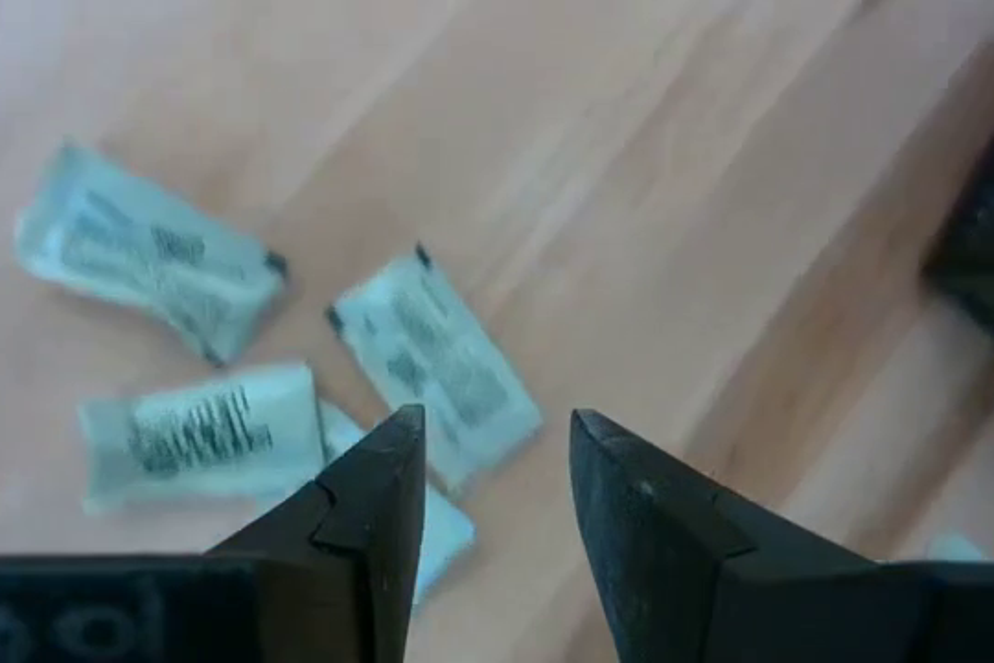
the pale green stevia sachet at 118,240 real width ... 0.031 m
the pale green stevia sachet at 118,240 camera distance ... 0.149 m
